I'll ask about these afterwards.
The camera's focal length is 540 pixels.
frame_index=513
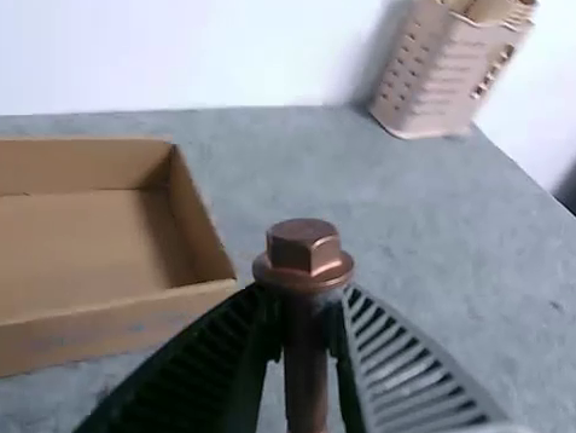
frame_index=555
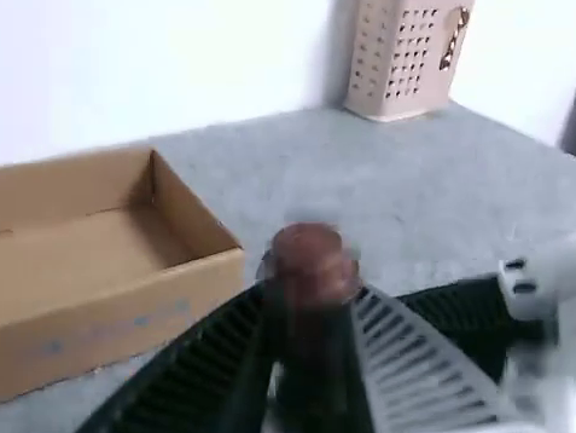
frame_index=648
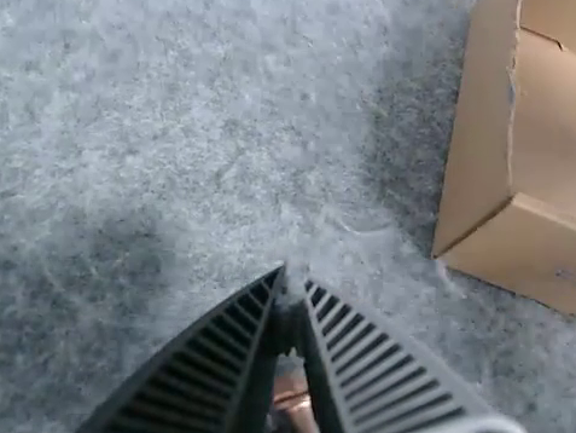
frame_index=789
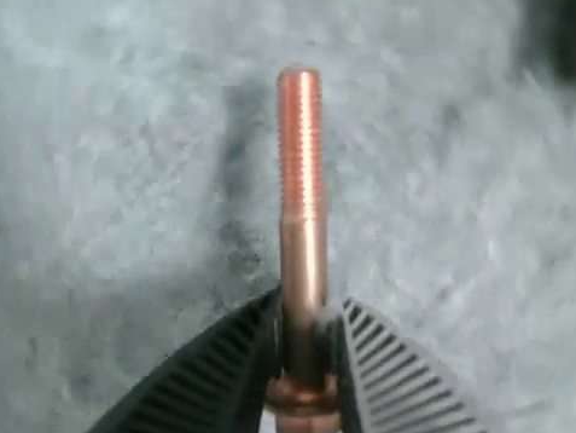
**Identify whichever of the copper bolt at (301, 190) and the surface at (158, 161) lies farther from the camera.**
The surface at (158, 161).

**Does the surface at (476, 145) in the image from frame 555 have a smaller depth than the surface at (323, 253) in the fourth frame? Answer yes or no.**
No.

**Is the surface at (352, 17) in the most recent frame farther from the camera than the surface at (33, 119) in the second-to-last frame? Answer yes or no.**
No.

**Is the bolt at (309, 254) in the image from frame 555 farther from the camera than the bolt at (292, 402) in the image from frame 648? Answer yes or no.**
No.

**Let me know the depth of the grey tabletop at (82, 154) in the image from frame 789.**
Approx. 152 mm.

